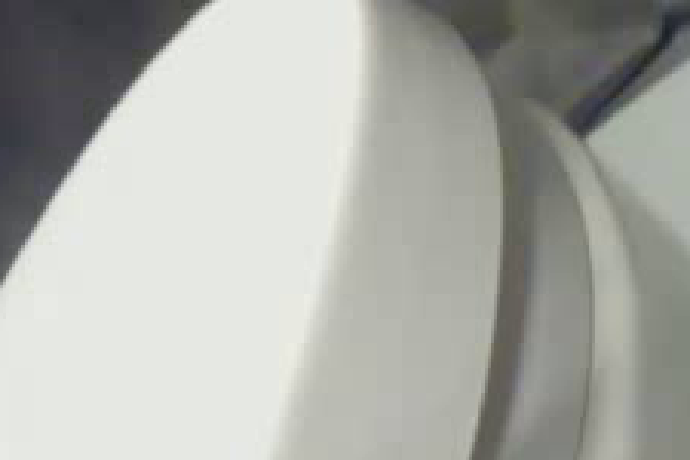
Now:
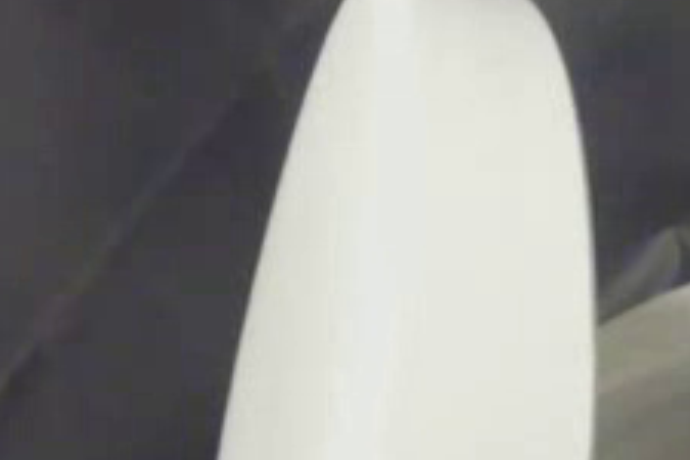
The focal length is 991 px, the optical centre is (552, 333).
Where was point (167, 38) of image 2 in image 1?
out of view
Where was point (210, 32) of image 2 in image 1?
out of view
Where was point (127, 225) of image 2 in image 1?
out of view
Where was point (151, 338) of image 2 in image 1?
out of view
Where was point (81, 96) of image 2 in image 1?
out of view
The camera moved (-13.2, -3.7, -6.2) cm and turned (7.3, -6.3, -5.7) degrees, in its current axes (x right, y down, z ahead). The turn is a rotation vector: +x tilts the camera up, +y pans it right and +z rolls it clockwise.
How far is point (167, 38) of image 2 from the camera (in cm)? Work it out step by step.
Match in image 1: out of view, so can't triangulate
Depth by eye ≈ 84.6 cm
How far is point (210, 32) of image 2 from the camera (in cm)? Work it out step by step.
Match in image 1: out of view, so can't triangulate
Depth by eye ≈ 86.1 cm
